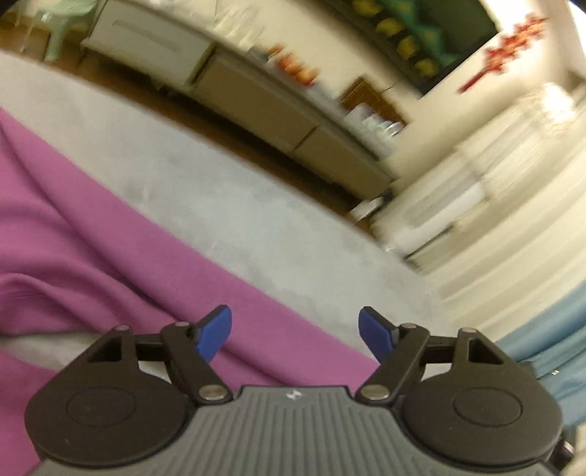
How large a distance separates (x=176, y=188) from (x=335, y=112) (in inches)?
42.38

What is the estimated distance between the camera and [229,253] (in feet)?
0.870

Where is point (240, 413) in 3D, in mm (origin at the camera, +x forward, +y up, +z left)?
(54, -38, 13)

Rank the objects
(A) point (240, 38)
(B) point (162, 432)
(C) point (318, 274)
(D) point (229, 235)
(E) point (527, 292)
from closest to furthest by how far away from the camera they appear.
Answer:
(B) point (162, 432), (D) point (229, 235), (C) point (318, 274), (A) point (240, 38), (E) point (527, 292)

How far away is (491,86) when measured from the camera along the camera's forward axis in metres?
1.193

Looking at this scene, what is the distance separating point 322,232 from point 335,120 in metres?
0.930

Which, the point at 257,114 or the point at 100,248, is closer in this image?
the point at 100,248

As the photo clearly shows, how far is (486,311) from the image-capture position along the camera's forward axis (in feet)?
4.624

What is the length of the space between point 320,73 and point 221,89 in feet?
1.924

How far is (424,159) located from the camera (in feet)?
5.433

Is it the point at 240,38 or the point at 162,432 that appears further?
the point at 240,38

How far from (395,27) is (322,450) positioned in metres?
1.543

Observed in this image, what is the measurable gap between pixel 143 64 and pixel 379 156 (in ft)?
4.041

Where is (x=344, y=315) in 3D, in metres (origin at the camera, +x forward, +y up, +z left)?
(0.329, -0.082, -0.060)

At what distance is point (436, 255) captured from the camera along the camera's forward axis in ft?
5.682

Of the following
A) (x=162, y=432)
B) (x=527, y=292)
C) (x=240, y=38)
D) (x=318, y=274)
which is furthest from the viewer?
(x=527, y=292)

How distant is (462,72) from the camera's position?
1.164 metres

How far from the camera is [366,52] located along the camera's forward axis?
45.28 inches

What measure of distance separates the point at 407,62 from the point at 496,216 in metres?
1.115

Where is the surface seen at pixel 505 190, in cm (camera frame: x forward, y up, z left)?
(128.0, 36.0, -129.2)

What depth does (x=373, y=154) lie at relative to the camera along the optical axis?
4.255 ft

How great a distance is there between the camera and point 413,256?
1.795 metres

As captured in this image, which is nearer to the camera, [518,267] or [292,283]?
[292,283]
